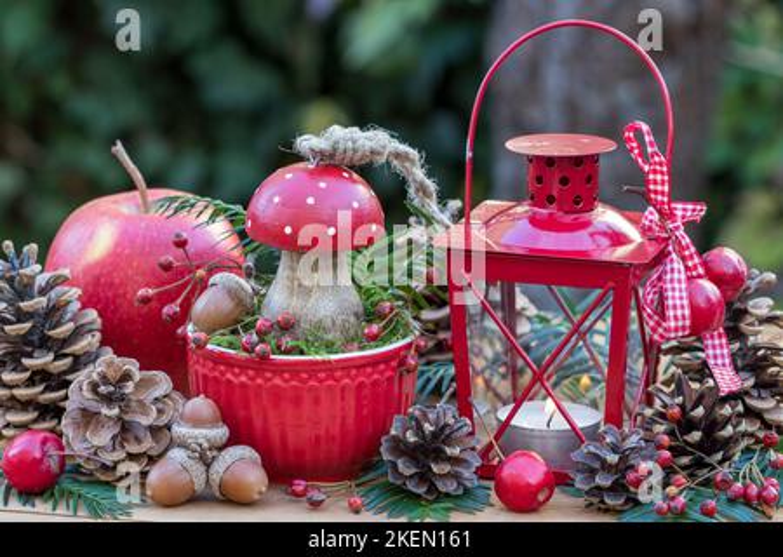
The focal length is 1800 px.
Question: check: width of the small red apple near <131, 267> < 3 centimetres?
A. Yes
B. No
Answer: B.

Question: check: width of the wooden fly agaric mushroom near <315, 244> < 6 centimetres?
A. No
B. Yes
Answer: B.

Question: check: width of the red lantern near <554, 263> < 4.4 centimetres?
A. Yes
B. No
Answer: B.

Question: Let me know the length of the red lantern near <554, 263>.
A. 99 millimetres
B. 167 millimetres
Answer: B.

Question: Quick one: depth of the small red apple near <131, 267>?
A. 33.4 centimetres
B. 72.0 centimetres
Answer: B.

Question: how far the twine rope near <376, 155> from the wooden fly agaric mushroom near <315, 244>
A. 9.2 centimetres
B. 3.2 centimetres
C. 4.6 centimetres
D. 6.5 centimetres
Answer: C.

